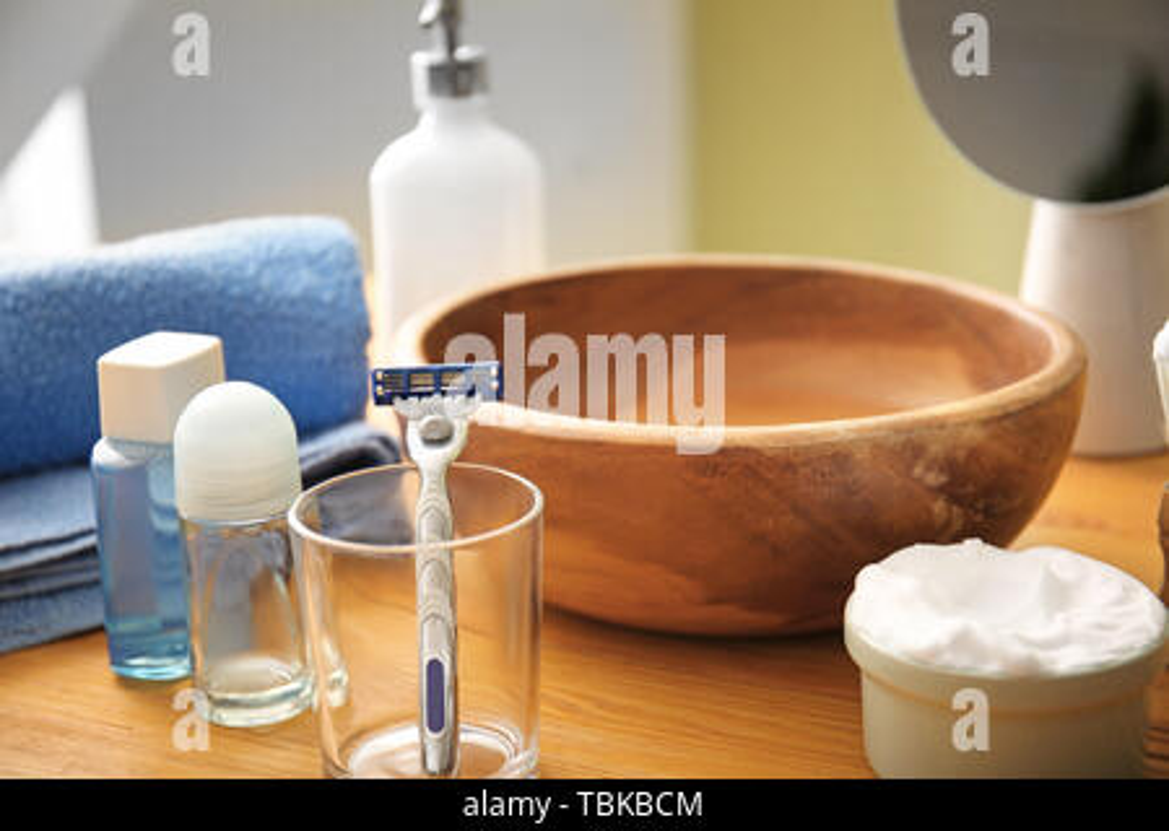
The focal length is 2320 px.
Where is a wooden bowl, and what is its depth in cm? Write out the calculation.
Position in the image: (791, 445)
Opposite edges: (468, 455), (1076, 414)
Apparent size = √((1076 − 468)² + (455 − 414)²) = 609 px
True size ≈ 21.4 cm
Distance = focal length × true size / apparent size = 2320 × 21.4 / 609 = 81.5 cm
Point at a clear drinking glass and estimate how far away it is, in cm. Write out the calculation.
Position in the image: (388, 621)
Opposite edges: (403, 466), (455, 775)
Apparent size = √((455 − 403)² + (775 − 466)²) = 313 px
True size ≈ 10.2 cm
Distance = focal length × true size / apparent size = 2320 × 10.2 / 313 = 75.6 cm
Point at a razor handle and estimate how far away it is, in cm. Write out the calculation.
Position in the image: (437, 629)
Opposite edges: (429, 471), (440, 775)
Apparent size = √((440 − 429)² + (775 − 471)²) = 304 px
True size ≈ 9.6 cm
Distance = focal length × true size / apparent size = 2320 × 9.6 / 304 = 73.3 cm
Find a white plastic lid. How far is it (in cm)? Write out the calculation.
Position in the image: (235, 455)
Opposite edges: (229, 520), (240, 383)
Apparent size = √((240 − 229)² + (520 − 383)²) = 137 px
True size ≈ 4.6 cm
Distance = focal length × true size / apparent size = 2320 × 4.6 / 137 = 77.9 cm
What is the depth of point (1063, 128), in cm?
97.0
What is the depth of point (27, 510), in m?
0.910
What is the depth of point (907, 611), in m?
0.743
